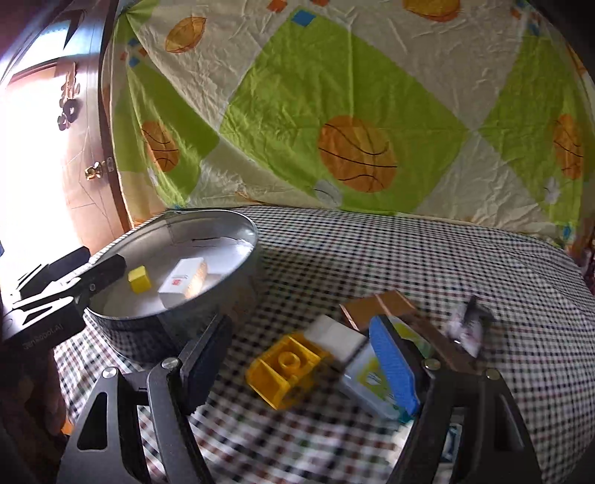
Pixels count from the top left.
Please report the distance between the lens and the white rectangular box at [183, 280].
256 millimetres
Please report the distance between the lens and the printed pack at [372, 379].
138 millimetres
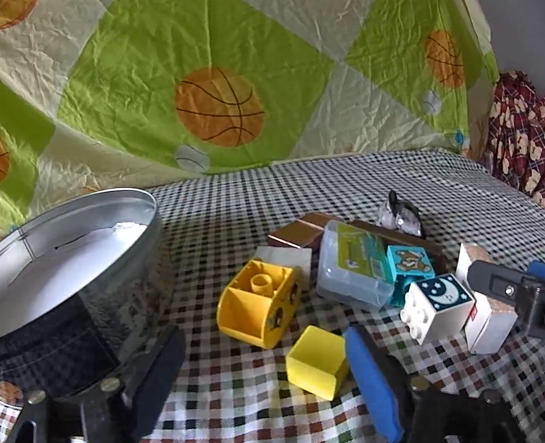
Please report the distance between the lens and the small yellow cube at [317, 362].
122 millimetres
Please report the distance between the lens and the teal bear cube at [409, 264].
182 millimetres
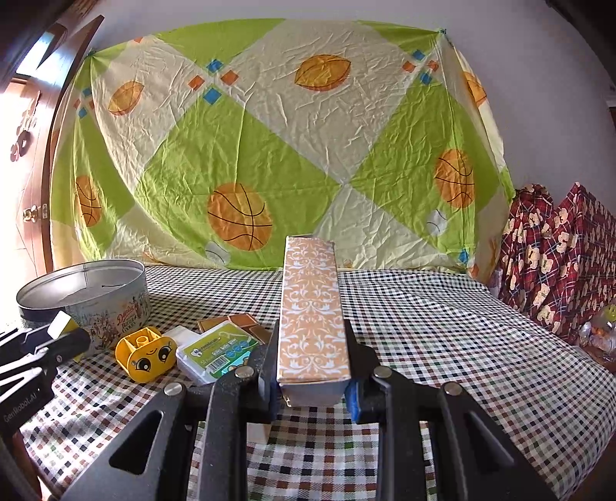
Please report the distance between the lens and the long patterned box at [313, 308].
94 millimetres
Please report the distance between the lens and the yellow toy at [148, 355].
169 millimetres
